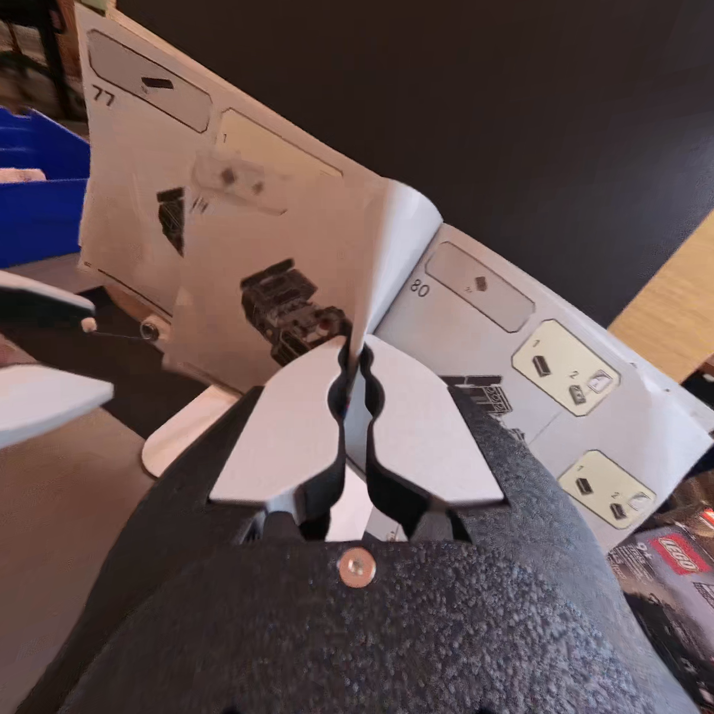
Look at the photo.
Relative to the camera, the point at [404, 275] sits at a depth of 14.2 centimeters.
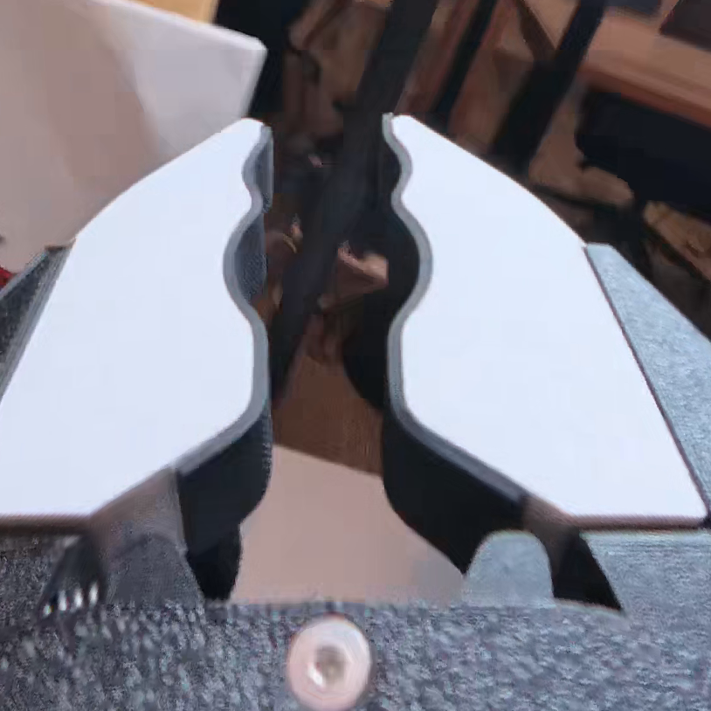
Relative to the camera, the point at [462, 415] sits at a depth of 7.6 centimeters.
